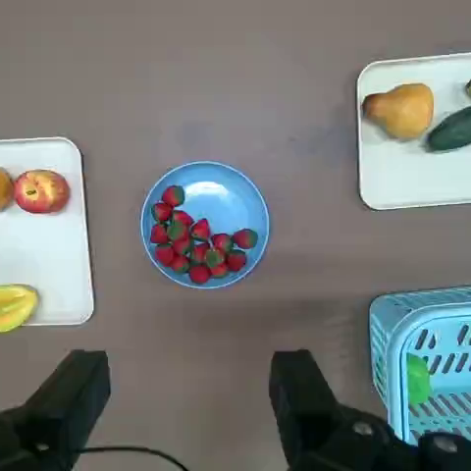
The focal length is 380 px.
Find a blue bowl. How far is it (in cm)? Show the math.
Position in the image: (221, 195)
Edge pixels: (140, 225), (269, 225)
Span in the image = 269 − 140 = 129 px
Real span ≈ 19.9 cm
Depth = focal length × real span ÷ span in the image = 380 × 19.9 ÷ 129 = 58.6 cm
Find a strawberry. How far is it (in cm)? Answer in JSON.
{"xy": [173, 195], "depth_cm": 57.7}
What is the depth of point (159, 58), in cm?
57.8
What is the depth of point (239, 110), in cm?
58.4
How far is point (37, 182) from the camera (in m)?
0.558
